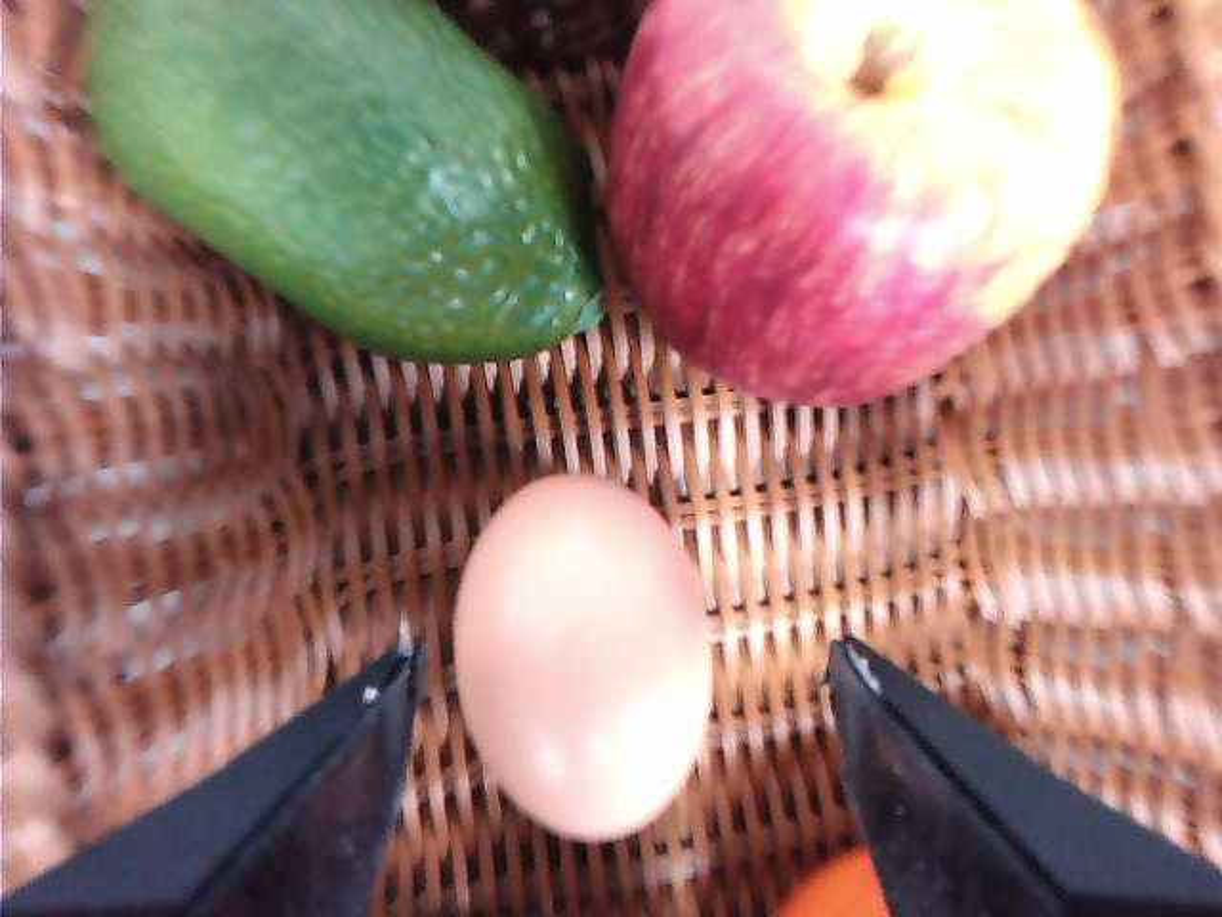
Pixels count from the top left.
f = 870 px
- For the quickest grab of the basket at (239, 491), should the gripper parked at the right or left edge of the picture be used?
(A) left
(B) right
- A
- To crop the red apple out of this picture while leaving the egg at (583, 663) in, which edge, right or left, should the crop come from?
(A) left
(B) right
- B
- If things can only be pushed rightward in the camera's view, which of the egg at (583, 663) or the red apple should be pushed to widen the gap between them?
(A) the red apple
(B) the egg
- A
